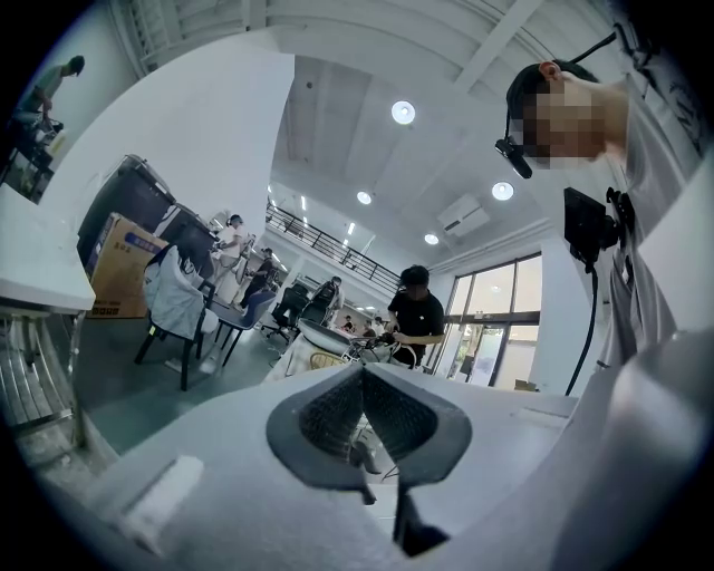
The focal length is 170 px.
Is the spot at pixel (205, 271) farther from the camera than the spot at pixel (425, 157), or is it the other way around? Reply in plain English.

Given the spot at pixel (205, 271) and the spot at pixel (425, 157), the farther one from the lens is the spot at pixel (425, 157).

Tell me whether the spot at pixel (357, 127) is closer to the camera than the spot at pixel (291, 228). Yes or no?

yes

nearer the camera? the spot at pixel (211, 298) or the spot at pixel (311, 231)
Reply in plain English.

Of the spot at pixel (211, 298) and the spot at pixel (311, 231), nearest the camera position is the spot at pixel (211, 298).

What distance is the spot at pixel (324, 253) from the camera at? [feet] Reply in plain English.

The depth of the spot at pixel (324, 253) is 20.4 ft.

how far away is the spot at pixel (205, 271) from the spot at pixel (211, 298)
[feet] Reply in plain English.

As the crow flies, the spot at pixel (211, 298) to the spot at pixel (205, 271) is 1.5 ft.

